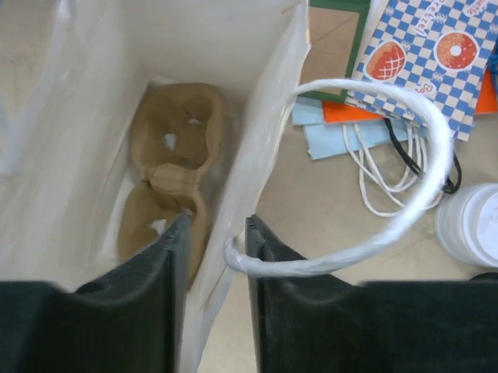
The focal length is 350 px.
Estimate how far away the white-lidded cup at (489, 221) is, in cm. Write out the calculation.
Actual size: about 8.7 cm
Opposite edges: (489, 184), (489, 266)
Size in pixels = 266 - 184 = 82 px
Distance from the camera = focal length * actual size / size in pixels = 350 * 8.7 / 82 = 37.1 cm
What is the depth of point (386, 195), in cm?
41.7
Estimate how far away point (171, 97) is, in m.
0.376
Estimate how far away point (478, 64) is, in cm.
39.2
